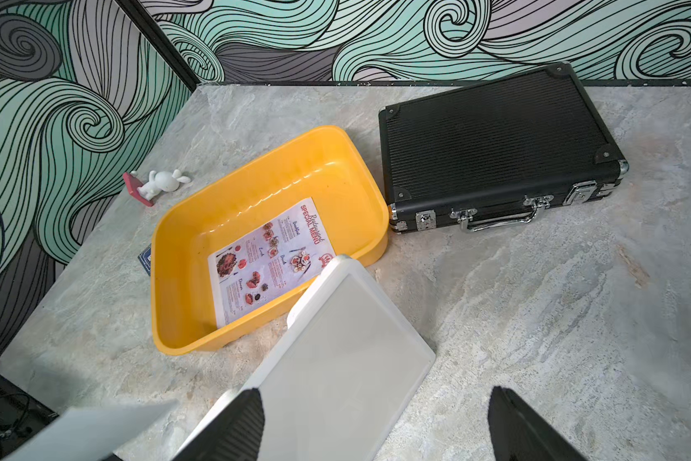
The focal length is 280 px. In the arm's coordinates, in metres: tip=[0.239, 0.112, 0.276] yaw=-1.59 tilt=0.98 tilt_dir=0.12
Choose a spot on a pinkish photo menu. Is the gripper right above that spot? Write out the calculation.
Pinkish photo menu: at (271, 257)
Where the gripper would land: (415, 410)
Error right in the picture ≈ -0.218 m
Error up in the picture ≈ 0.205 m
Picture right, in the arm's axes = (cos(yaw), sin(yaw)) = (cos(-1.59), sin(-1.59)) = (-0.019, -1.000)
Picture up, in the arm's axes = (-sin(yaw), cos(yaw)) = (1.000, -0.019)
Move = error right · picture right + error up · picture up = -0.218 · (-0.019, -1.000) + 0.205 · (1.000, -0.019) = (0.209, 0.214) m
Target = tip + move = (0.239, 0.112) + (0.209, 0.214) = (0.448, 0.326) m
Length of the move = √(0.209² + 0.214²) = 0.299 m
Lined up (within 0.02 m)? 0.299 ≥ 0.02, so no
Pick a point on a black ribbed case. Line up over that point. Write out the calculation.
Black ribbed case: at (493, 141)
Where the gripper would land: (415, 410)
Error right in the picture ≈ 0.135 m
Error up in the picture ≈ 0.306 m
Picture right, in the arm's axes = (cos(yaw), sin(yaw)) = (cos(-1.59), sin(-1.59)) = (-0.019, -1.000)
Picture up, in the arm's axes = (-sin(yaw), cos(yaw)) = (1.000, -0.019)
Move = error right · picture right + error up · picture up = 0.135 · (-0.019, -1.000) + 0.306 · (1.000, -0.019) = (0.303, -0.141) m
Target = tip + move = (0.239, 0.112) + (0.303, -0.141) = (0.542, -0.029) m
Length of the move = √(0.303² + (-0.141)²) = 0.334 m
Already lined up (within 0.02 m)? 0.334 ≥ 0.02, so no
